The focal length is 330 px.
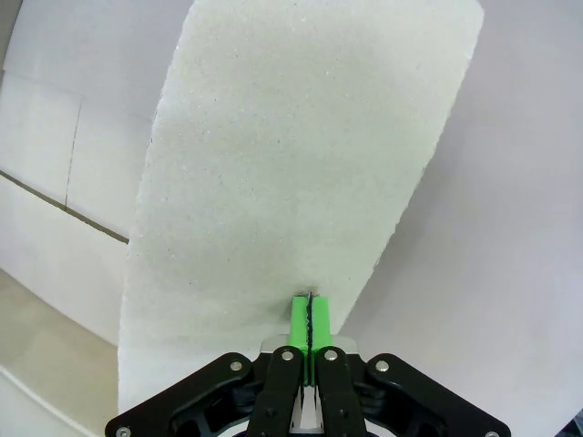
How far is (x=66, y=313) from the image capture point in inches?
10.56

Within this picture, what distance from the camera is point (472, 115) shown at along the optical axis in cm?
17.3

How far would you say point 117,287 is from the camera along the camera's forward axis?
0.805ft

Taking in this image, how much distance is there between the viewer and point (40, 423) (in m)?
0.171

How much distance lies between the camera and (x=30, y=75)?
7.61 inches

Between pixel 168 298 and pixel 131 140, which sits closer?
pixel 168 298

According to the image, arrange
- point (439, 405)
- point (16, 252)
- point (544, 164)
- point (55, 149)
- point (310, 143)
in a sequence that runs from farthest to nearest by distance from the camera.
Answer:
point (16, 252) > point (55, 149) > point (544, 164) > point (310, 143) > point (439, 405)

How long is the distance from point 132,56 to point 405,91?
0.179m

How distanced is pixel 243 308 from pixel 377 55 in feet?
0.365

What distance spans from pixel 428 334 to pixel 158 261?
0.654 feet

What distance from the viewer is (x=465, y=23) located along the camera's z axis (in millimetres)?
97

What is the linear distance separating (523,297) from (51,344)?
0.409 m

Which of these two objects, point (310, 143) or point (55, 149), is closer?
point (310, 143)

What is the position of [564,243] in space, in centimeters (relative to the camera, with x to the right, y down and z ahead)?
(20.7, 1.4, 19.0)

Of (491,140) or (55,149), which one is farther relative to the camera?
(55,149)

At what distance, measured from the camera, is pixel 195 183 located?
0.365 feet

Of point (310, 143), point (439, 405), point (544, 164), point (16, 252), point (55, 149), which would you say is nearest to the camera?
point (439, 405)

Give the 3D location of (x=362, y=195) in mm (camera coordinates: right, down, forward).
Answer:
(26, -11, 120)

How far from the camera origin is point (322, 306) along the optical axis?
12.6cm

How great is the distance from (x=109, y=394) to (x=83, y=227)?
144 millimetres

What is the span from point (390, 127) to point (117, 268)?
228mm

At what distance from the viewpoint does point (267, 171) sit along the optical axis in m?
0.113

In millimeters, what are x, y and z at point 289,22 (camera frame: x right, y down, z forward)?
(-1, -66, 93)
